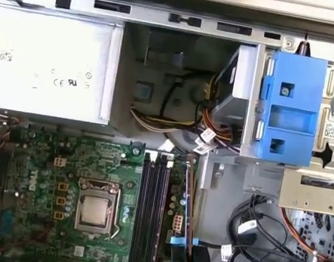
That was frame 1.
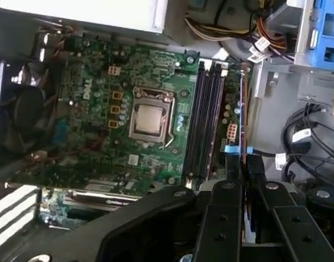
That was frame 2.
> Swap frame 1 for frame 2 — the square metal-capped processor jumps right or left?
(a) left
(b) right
b
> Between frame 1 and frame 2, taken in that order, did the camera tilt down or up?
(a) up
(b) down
b
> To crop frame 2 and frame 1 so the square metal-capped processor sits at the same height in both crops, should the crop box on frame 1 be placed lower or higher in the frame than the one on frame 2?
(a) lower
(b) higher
a
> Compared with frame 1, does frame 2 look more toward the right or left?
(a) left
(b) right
a
